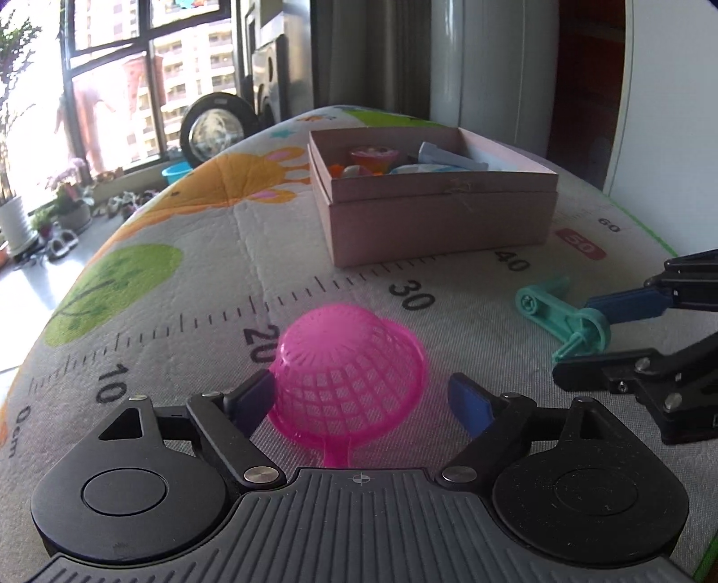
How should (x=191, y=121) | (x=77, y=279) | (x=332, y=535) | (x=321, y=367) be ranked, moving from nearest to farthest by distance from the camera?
1. (x=332, y=535)
2. (x=321, y=367)
3. (x=77, y=279)
4. (x=191, y=121)

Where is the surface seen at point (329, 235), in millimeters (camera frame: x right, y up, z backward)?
(-23, 43, -237)

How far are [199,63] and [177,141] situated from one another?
62.6 centimetres

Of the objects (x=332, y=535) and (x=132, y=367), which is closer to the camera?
(x=332, y=535)

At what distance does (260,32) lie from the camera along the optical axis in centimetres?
128.6

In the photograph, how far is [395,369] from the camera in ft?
0.434

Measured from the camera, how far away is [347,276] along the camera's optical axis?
239 millimetres

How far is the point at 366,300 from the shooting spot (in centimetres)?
21.8

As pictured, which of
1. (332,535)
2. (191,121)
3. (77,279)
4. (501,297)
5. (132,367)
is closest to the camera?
(332,535)

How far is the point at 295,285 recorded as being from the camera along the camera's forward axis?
23.0 centimetres

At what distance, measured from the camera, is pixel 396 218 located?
0.761ft

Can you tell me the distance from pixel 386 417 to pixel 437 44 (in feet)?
2.858

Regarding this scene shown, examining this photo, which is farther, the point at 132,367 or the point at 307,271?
the point at 307,271

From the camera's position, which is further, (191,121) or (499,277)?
(191,121)

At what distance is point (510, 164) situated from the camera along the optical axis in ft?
0.978

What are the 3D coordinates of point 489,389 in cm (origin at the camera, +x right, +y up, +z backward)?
(6.6, -4.9, -16.0)

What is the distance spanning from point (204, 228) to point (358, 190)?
0.181m

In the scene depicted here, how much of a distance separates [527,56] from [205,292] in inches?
31.40

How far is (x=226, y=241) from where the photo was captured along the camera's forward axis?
0.284 meters

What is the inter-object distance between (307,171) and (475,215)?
267 mm

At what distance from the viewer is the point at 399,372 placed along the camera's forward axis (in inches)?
5.23

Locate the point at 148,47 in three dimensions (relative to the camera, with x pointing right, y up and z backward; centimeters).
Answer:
(-151.9, 176.5, -151.6)

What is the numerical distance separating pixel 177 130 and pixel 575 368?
8.874 ft
